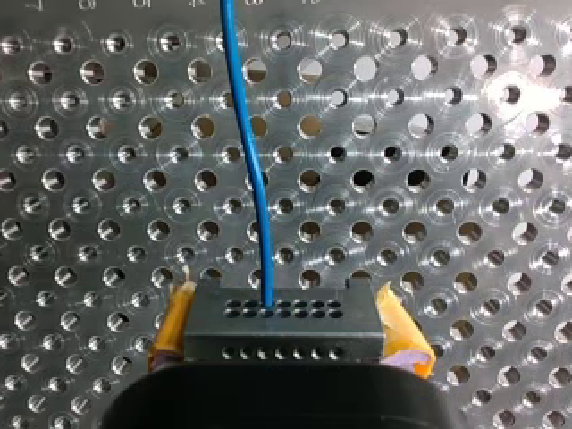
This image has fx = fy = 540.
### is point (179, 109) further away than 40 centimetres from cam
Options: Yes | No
No

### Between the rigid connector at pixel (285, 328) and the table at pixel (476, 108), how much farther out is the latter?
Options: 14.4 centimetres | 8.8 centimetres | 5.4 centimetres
8.8 centimetres

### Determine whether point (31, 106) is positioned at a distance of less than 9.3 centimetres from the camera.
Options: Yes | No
No

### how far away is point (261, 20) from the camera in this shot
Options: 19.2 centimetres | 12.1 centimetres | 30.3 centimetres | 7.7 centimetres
19.2 centimetres

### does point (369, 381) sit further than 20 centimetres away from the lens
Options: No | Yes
No

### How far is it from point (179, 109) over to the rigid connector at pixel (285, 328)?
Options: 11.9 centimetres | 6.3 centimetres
11.9 centimetres

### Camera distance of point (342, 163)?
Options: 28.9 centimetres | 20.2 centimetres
20.2 centimetres

